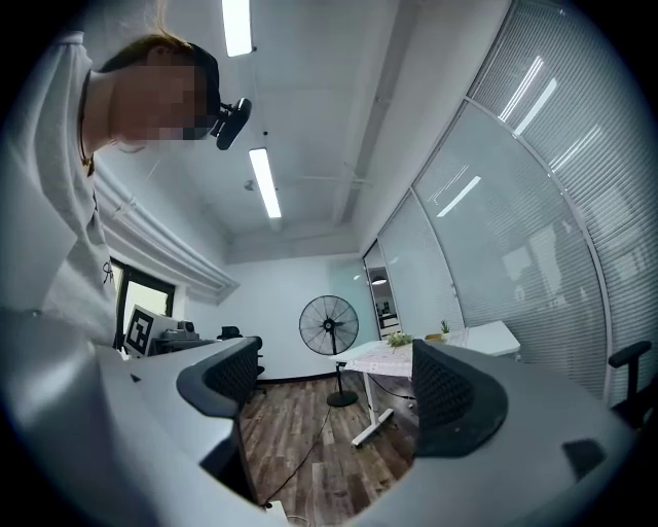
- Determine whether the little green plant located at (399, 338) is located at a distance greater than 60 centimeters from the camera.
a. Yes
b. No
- a
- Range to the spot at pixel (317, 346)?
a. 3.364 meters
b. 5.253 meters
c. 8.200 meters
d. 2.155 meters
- d
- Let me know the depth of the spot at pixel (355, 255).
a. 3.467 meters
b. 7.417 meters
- a
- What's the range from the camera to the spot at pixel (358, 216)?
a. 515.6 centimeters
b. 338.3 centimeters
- b
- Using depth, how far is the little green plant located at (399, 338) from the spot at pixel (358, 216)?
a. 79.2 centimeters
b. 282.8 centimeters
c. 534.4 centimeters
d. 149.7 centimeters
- b
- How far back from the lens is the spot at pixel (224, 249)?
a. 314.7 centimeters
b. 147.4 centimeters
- a
